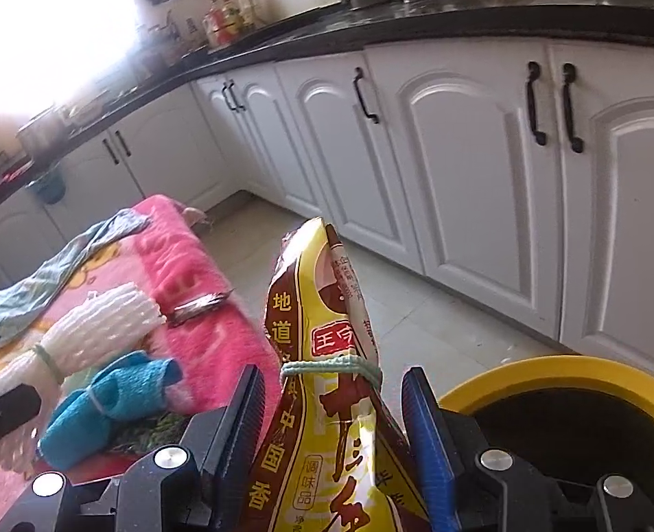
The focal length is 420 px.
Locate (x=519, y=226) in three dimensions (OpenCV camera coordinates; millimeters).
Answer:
(340, -72, 691)

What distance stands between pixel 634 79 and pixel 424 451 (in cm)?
50.7

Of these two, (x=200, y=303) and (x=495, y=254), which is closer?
(x=200, y=303)

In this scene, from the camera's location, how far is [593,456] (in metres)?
0.317

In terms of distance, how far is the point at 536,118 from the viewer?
51.7 cm

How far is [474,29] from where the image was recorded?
500 mm

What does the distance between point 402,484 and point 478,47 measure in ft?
2.013

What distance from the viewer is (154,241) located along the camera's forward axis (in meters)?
0.627

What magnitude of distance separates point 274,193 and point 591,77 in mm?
1370

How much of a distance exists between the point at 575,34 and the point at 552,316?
538 millimetres

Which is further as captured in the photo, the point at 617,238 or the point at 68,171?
the point at 68,171

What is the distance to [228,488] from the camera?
7.8 centimetres

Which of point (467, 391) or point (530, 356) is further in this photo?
point (530, 356)

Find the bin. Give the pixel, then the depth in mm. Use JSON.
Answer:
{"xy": [646, 380], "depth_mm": 251}

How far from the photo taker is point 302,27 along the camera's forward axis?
1.267 m

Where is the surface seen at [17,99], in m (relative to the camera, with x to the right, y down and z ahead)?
(-1.613, -0.873, 1.628)

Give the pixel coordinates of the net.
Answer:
(97, 332)

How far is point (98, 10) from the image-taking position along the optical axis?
5.638ft

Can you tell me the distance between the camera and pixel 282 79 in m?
1.062
